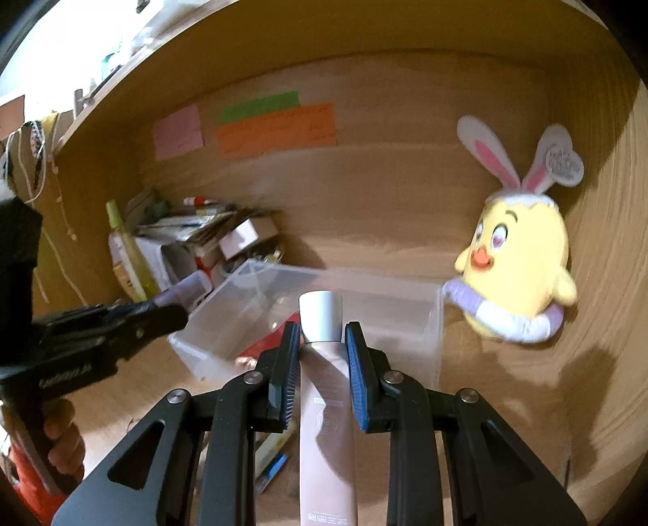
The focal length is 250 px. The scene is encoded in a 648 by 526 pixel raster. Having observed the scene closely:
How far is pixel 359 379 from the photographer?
8.2 centimetres

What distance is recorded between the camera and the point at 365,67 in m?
0.25

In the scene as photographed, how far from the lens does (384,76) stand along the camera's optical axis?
0.25 meters

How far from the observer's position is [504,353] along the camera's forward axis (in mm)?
236

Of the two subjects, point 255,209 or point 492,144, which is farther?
point 255,209

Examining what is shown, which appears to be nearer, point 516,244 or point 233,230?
point 516,244

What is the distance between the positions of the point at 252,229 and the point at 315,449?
31.6 centimetres

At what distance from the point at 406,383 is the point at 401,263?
336 millimetres

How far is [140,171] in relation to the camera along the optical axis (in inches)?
17.17

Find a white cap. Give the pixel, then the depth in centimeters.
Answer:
(321,317), 11.6 centimeters

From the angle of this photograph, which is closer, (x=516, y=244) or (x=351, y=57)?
(x=516, y=244)

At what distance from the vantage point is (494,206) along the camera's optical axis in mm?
226

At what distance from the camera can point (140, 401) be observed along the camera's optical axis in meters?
0.23

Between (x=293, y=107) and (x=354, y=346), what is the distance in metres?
0.34

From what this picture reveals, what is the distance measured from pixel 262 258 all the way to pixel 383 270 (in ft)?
0.65

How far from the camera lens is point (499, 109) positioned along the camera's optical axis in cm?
21.6

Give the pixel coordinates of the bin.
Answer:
[433,336]

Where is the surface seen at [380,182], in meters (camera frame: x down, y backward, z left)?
(-0.121, -0.334, -0.085)

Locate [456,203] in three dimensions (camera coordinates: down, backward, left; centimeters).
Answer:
(-9.2, -31.3, -19.5)
